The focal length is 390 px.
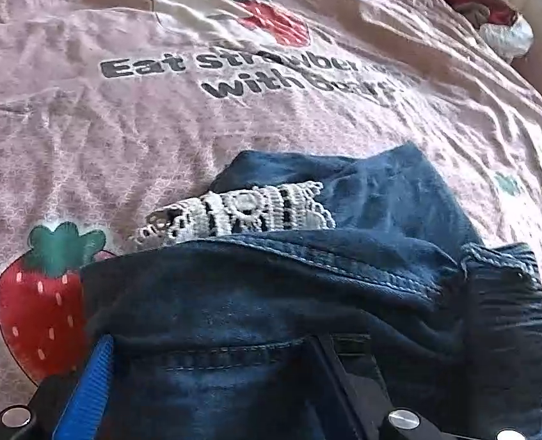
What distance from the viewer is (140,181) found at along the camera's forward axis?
0.176 meters

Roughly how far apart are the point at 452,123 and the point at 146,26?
0.871 ft

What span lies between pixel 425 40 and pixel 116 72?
1.118 feet

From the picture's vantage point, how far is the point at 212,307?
0.349ft

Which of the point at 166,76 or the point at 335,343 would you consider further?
the point at 166,76

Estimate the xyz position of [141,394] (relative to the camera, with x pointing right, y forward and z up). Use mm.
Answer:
(-34, 94, -47)

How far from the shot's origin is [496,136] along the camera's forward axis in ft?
1.051

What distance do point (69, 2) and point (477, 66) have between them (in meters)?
0.475

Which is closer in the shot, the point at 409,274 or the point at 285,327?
the point at 285,327

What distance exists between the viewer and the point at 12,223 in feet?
0.470

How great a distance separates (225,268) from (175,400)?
40mm

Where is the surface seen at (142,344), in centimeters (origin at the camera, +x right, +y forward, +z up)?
(-3.4, 9.9, -3.4)

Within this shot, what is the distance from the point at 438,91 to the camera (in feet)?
1.151

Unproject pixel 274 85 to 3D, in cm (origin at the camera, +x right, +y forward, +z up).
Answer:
(0.4, 25.3, 9.0)

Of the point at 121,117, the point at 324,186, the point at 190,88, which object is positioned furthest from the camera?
the point at 190,88

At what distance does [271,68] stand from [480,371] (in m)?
0.230

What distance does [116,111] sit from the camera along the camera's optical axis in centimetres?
19.9

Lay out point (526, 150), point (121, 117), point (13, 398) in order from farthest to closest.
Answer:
1. point (526, 150)
2. point (121, 117)
3. point (13, 398)

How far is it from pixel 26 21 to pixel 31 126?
0.418ft

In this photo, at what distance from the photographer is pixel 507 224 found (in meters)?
0.239

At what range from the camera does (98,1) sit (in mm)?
277

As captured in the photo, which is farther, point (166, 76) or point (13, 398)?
point (166, 76)

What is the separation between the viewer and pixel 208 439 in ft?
0.287
